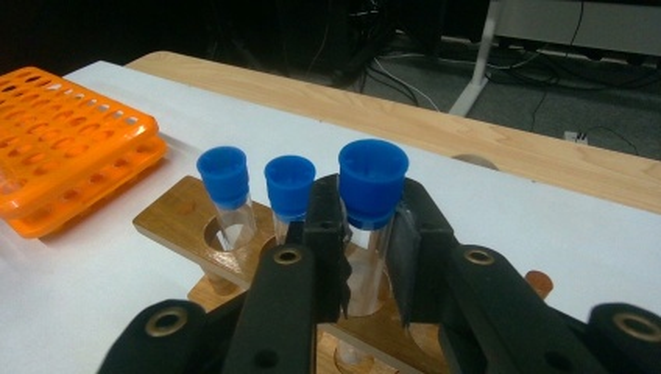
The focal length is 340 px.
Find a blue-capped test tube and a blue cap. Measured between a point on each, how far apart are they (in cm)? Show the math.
Blue-capped test tube: pixel (222, 161), depth ≈ 11.6 cm
Blue cap: pixel (373, 159), depth ≈ 7.5 cm
Offset in the image plane ≈ 4.7 cm
Depth offset = 11.6 - 7.5 = 4.1 cm
Distance = √(offset in the image plane² + depth offset²) = √(4.7² + 4.1²) = 6.2 cm
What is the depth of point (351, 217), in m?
0.078
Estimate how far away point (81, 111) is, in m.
0.305
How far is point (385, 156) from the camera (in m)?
0.075
